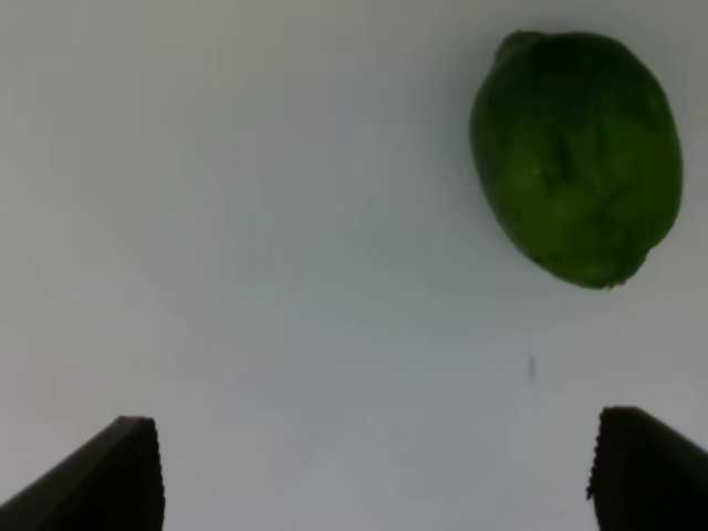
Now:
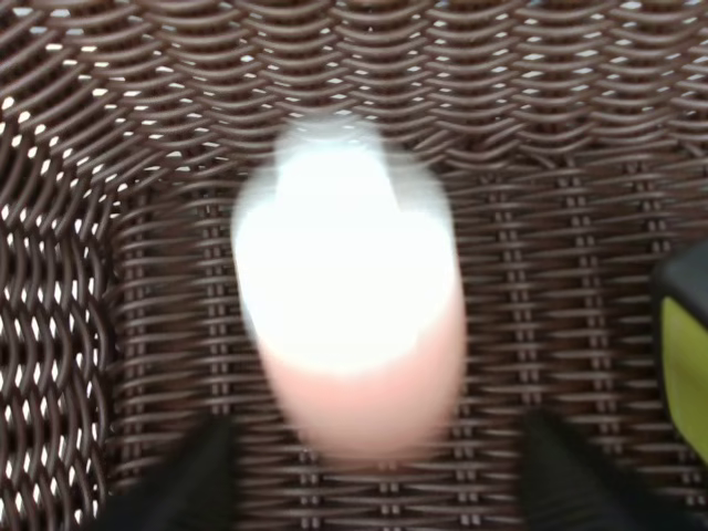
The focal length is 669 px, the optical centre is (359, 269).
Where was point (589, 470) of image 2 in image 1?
on the gripper
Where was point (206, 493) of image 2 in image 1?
on the gripper
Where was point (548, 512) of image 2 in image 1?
on the gripper
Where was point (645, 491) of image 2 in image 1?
on the gripper
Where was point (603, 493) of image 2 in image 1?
on the gripper
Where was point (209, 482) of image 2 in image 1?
on the gripper
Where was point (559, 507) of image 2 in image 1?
on the gripper
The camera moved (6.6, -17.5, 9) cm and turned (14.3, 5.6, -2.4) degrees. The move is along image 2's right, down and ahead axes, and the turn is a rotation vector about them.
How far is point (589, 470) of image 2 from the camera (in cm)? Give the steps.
In image 1: it moves with the camera, so can't triangulate
Depth ≈ 10.1 cm
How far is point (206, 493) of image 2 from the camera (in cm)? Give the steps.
In image 1: it moves with the camera, so can't triangulate
Depth ≈ 11.4 cm
